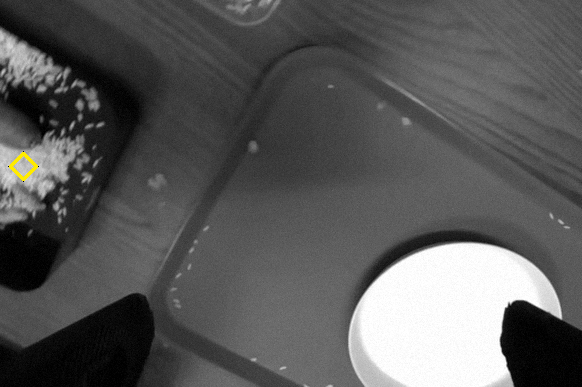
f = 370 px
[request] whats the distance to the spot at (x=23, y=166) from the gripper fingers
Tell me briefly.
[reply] My estimate: 32 cm.
